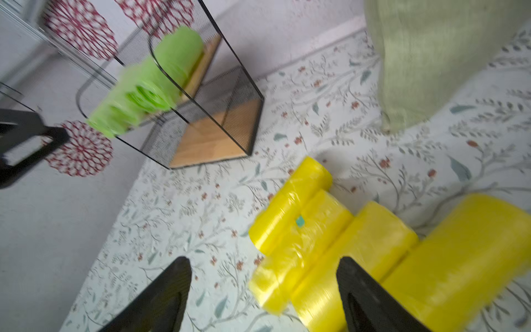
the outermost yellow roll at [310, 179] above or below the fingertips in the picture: Above.
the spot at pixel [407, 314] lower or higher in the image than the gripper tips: Lower.
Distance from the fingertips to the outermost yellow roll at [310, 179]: 16.8 cm.
